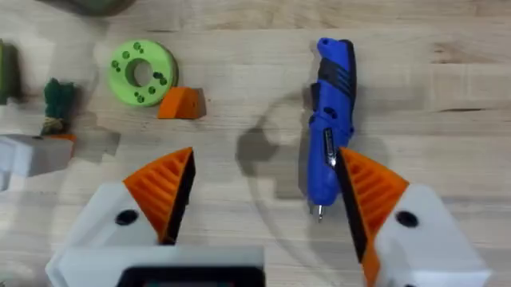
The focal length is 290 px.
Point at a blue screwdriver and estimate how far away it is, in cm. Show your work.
Pixel: (334, 88)
Opposite edges: (325, 208), (336, 40)
Size in pixels = sqrt((336 - 325)**2 + (208 - 40)**2) = 168 px
Real size ~ 20.2 cm
Distance from the camera = focal length * real size / size in pixels = 290 * 20.2 / 168 = 34.9 cm
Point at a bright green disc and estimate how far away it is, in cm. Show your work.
Pixel: (137, 51)
Opposite edges: (108, 72), (177, 72)
Size in pixels = 177 - 108 = 69 px
Real size ~ 9.0 cm
Distance from the camera = focal length * real size / size in pixels = 290 * 9.0 / 69 = 37.8 cm
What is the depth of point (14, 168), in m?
0.32
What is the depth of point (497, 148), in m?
0.37
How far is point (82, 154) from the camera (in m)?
0.42
